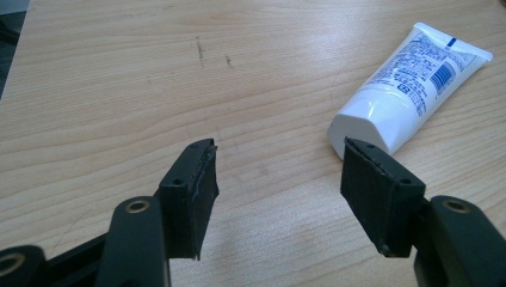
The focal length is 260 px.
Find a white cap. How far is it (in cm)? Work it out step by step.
Position in the image: (376, 118)
Edge pixels: (348, 103), (395, 150)
Size in pixels = sqrt((395 - 348)^2 + (150 - 103)^2) = 66 px
Physical size: about 3.4 cm
Distance from the camera = focal length * physical size / size in pixels = 260 * 3.4 / 66 = 13.4 cm
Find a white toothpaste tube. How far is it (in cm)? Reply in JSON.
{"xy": [434, 61], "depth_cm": 16.3}
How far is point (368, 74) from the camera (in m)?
0.200
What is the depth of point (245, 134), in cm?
17.2
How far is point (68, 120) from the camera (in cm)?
18.1
